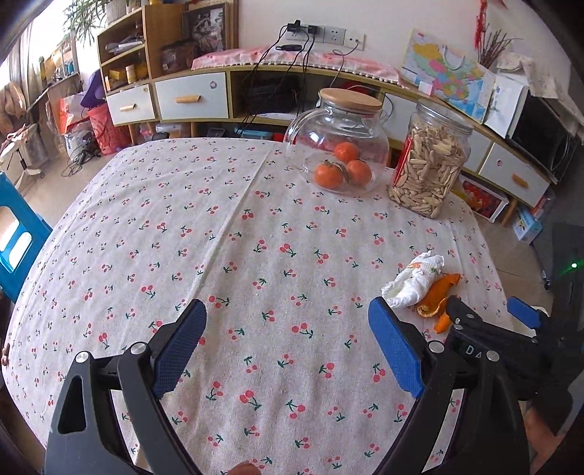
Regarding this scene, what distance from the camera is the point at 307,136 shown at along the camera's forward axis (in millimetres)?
269

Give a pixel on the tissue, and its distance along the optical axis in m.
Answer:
(412, 281), 0.183 m

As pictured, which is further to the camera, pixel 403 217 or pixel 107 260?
pixel 403 217

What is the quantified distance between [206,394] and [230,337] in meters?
0.057

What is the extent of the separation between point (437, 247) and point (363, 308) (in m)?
0.146

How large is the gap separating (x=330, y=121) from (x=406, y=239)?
175 millimetres

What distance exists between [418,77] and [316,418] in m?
1.067

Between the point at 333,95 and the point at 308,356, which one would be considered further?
the point at 333,95

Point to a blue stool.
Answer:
[18,234]

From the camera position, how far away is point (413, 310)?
196 millimetres

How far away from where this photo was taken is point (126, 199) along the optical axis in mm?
278

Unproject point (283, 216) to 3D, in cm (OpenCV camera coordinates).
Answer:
(-0.5, -3.0, 26.9)

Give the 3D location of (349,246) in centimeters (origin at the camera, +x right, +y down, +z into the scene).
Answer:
(7.0, 0.5, 24.5)

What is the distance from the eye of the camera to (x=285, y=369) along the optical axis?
0.162 meters

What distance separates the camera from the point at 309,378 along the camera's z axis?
0.158m

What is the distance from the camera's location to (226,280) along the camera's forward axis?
20.8 centimetres

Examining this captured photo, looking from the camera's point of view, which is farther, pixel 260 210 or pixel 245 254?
pixel 260 210

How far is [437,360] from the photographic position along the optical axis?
6.1 cm

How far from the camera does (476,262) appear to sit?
23.7 cm
